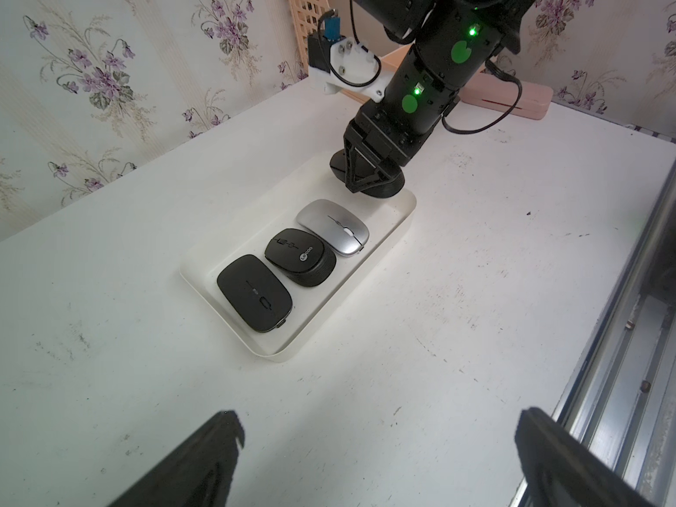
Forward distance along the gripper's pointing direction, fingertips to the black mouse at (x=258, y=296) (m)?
0.224
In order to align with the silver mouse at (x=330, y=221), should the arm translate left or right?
left
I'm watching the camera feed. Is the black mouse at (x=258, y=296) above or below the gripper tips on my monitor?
above
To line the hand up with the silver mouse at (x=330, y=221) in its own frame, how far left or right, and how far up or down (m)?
left by 0.072, down by 0.062
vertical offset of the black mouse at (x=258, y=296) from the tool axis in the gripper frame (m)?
down by 0.105
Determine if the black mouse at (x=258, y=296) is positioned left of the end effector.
yes
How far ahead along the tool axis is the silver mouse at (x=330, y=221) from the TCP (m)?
0.343
